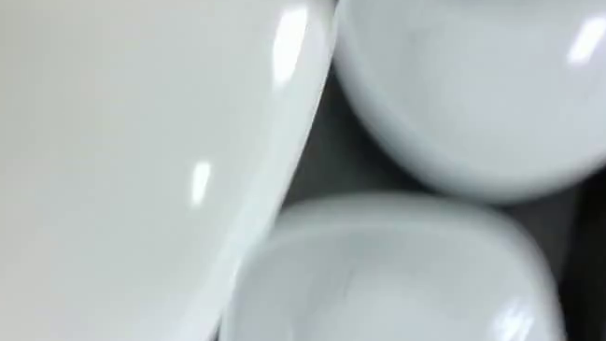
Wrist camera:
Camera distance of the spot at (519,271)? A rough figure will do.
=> 34 centimeters
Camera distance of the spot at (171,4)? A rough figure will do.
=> 38 centimeters
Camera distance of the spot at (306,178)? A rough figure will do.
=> 36 centimeters
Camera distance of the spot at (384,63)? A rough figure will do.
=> 38 centimeters
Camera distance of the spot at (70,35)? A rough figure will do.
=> 37 centimeters
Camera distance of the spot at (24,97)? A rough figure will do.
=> 36 centimeters
